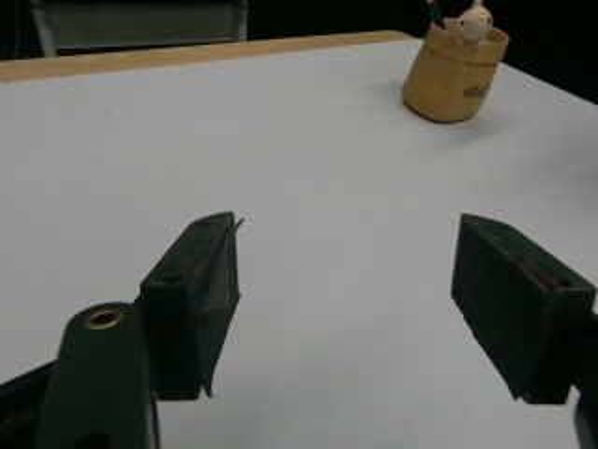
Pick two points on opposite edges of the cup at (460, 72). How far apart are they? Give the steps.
Actual size ~ 7.6 cm
Edge pixels: (419, 54), (490, 86)
Size in pixels = sqrt((490 - 419)**2 + (86 - 54)**2) = 78 px
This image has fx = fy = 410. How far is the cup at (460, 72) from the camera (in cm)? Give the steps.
Distance from the camera = focal length * actual size / size in pixels = 410 * 7.6 / 78 = 39.9 cm
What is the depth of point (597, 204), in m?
0.331
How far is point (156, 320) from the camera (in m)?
0.071
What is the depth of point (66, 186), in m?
0.252
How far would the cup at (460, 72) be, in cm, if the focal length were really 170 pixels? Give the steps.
Distance from the camera = focal length * actual size / size in pixels = 170 * 7.6 / 78 = 16.6 cm
